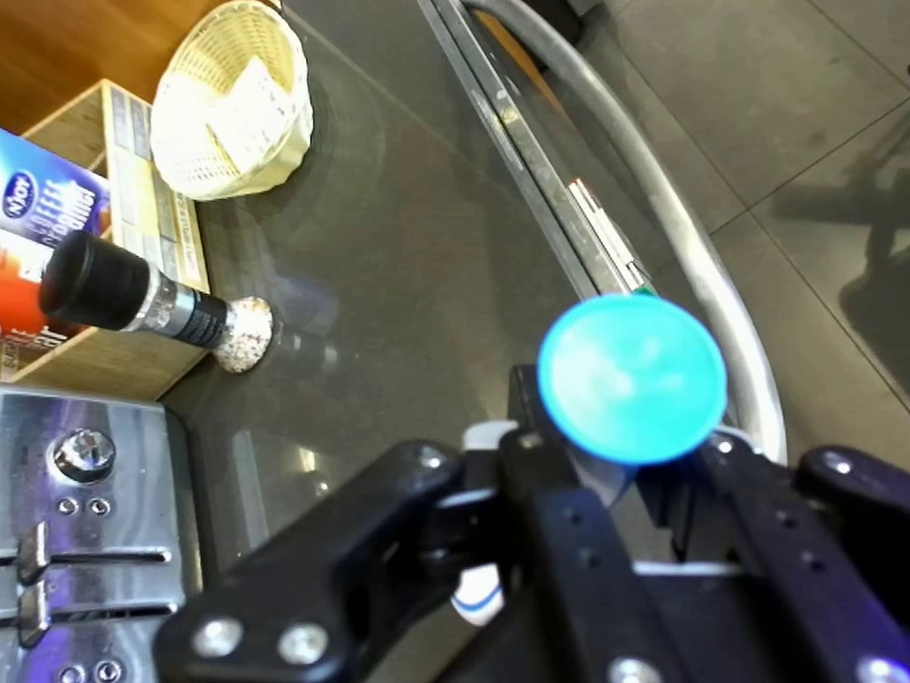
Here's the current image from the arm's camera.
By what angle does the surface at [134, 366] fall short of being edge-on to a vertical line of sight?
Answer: Approx. 0 deg.
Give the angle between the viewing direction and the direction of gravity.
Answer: Approx. 41 deg.
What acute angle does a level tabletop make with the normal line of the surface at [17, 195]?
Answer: Approx. 6 deg.
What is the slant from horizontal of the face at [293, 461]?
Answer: Approx. 0 deg.
